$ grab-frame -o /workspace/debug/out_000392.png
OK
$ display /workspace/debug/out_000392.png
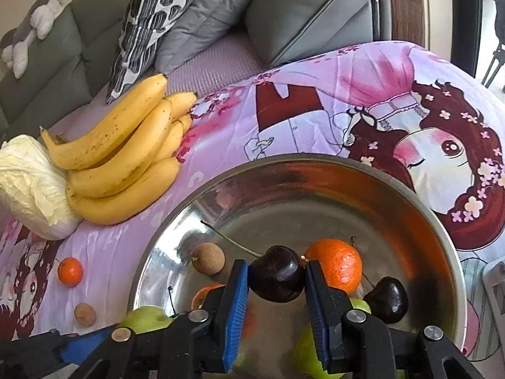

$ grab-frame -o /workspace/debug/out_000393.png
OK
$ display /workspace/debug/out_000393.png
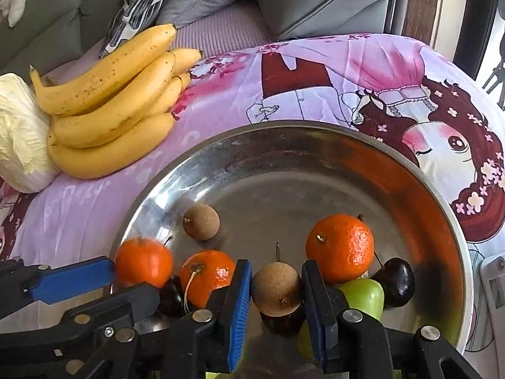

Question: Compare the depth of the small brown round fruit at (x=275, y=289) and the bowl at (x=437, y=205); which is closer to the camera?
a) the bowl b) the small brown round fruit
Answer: b)

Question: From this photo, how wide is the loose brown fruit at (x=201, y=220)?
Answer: 1 in

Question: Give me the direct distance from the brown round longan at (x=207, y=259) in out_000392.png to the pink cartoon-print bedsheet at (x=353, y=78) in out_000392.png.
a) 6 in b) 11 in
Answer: b)

